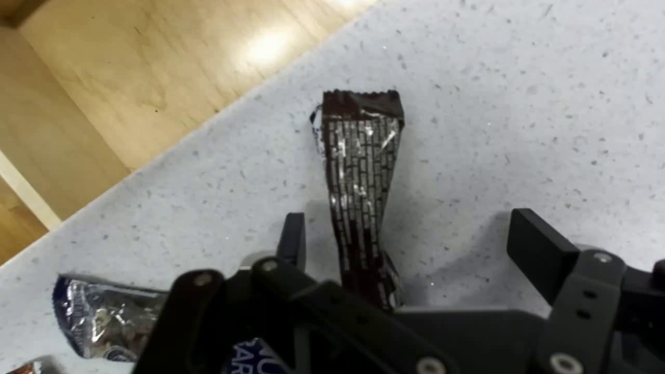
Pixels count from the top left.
How far from the camera would you say pixel (160, 148) is? Reply in plain English. Roughly 33.3 cm from the viewpoint.
Which is farther away in this picture, pixel (548, 241) or pixel (182, 141)? Reply in plain English. It would be pixel (182, 141).
distance pixel (160, 148) and pixel (44, 23)
Reply in plain English. That's roughly 13.3 cm.
What depth would a depth sensor at the camera report for pixel (454, 275)? Reply in plain English. About 17.6 cm from the camera.
What's the depth to pixel (44, 23)? Reply in plain English. Roughly 31.0 cm from the viewpoint.
Less than 10 cm from the camera: is that where pixel (353, 28) is? (yes/no) No
Estimate how far from the lens pixel (341, 88) is. Reply in plain English. 15.5 cm, roughly.
How far from pixel (341, 88) is pixel (548, 241)? Reply in plain English. Just about 9.5 cm.
